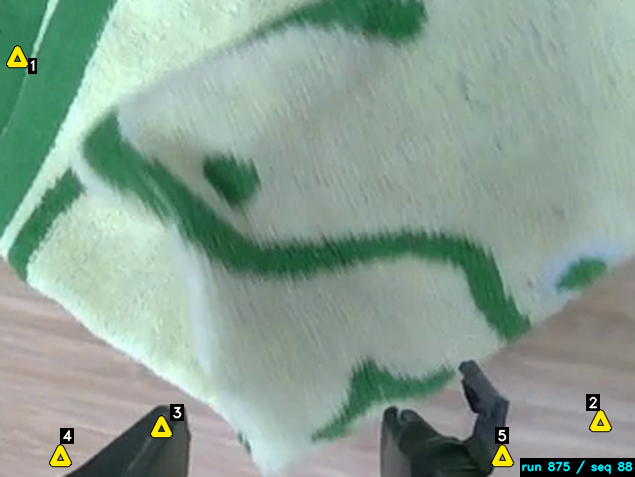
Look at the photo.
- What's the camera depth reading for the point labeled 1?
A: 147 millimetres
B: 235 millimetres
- B
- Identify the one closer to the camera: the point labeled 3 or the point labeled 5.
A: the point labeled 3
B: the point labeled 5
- A
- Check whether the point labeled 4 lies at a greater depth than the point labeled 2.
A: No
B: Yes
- B
